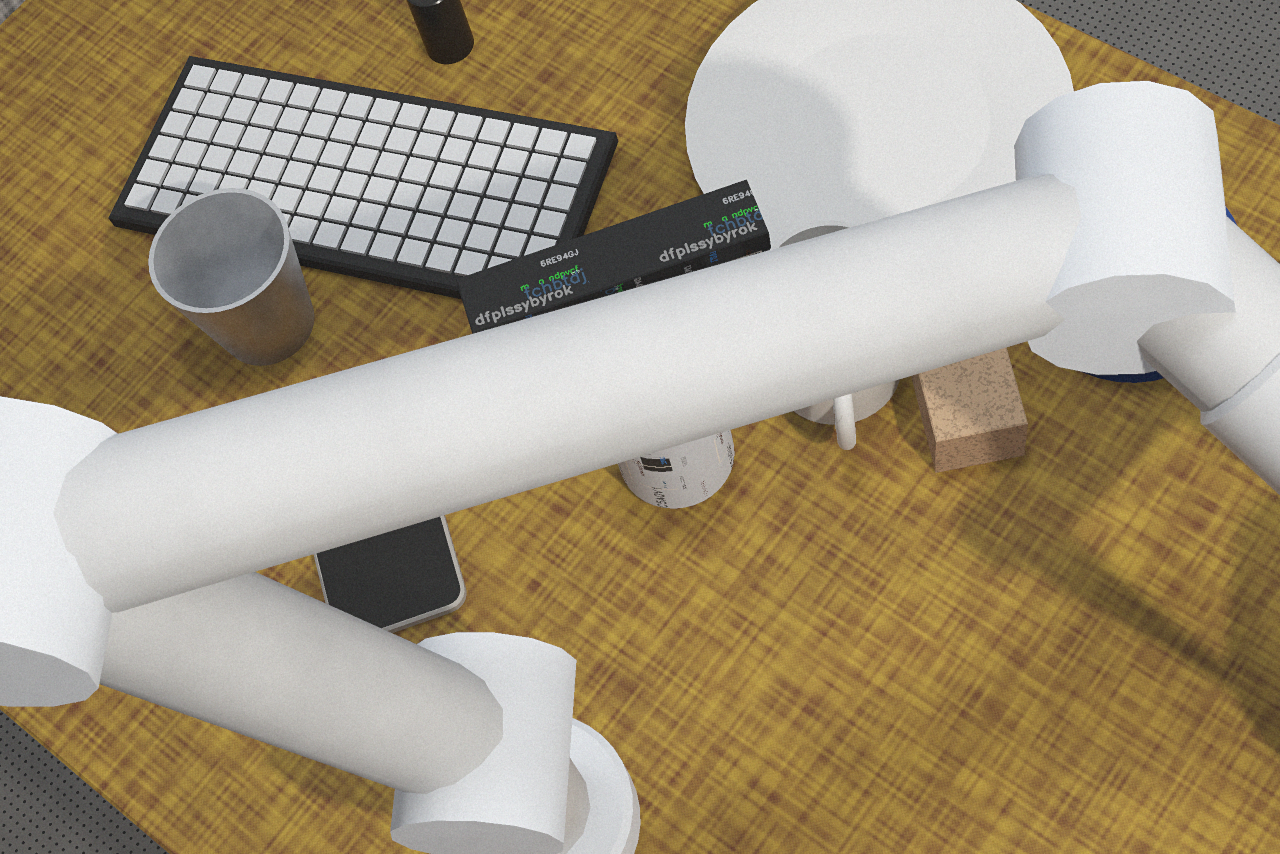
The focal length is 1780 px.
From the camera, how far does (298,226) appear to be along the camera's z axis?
3.610 ft

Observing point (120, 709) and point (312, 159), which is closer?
point (120, 709)

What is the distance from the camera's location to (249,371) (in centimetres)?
107.9

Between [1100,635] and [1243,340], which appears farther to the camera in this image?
[1100,635]

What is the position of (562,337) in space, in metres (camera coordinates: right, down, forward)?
(-0.027, -0.031, 0.623)

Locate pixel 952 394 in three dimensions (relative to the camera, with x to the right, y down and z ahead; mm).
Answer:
(169, -18, 960)

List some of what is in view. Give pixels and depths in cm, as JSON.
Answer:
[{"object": "cup", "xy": [230, 266], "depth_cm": 107.9}, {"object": "plate", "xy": [867, 104], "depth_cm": 109.6}]

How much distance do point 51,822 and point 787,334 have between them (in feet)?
5.100

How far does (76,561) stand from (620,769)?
0.382 metres

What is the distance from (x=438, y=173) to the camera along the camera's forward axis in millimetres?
1103

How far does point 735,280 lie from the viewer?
2.087 ft

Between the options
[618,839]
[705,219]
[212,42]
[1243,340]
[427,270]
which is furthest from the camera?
[212,42]

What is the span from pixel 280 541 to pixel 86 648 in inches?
2.83

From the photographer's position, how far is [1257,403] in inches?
25.67

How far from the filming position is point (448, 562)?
99.5cm

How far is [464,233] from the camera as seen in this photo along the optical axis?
108.0 cm

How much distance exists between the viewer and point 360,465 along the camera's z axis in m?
0.604

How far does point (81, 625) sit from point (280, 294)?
45.3cm
